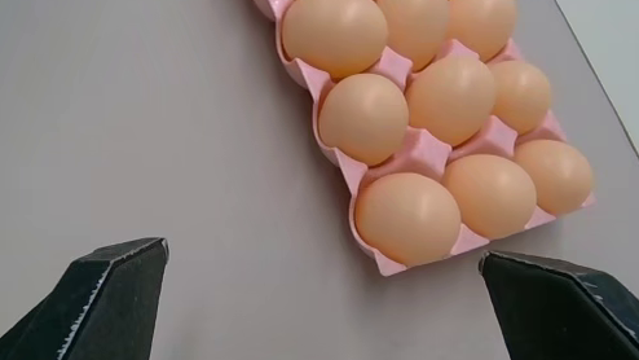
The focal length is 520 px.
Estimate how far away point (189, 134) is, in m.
0.227
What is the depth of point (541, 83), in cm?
25.0
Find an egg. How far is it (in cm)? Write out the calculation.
Pixel: (408, 216)
Edges: (363, 190), (453, 244)
Span in pixels = sqrt((453 - 363)^2 + (244 - 190)^2) = 105 px
Physical span ≈ 4.2 cm
Depth = focal length * physical span / span in pixels = 520 * 4.2 / 105 = 20.8 cm
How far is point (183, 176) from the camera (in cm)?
21.7
